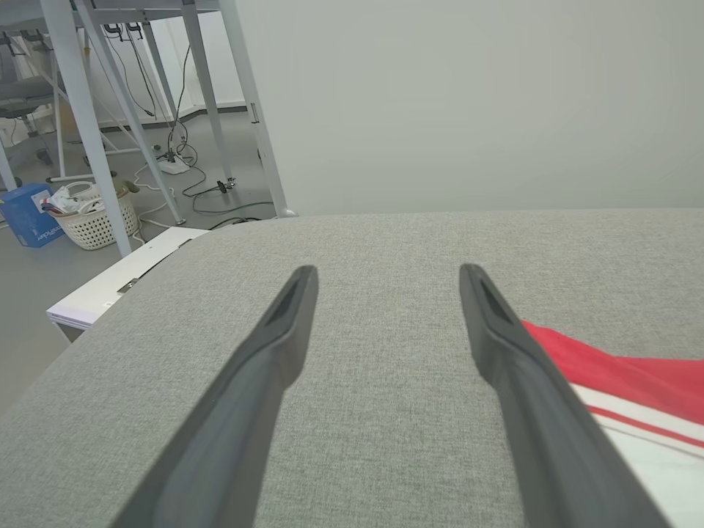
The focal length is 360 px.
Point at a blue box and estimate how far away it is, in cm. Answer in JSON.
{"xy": [37, 228], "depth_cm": 131.5}
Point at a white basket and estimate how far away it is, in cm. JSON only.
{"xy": [89, 229], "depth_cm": 120.8}
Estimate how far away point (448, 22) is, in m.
0.511
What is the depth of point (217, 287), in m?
0.349
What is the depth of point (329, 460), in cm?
19.7
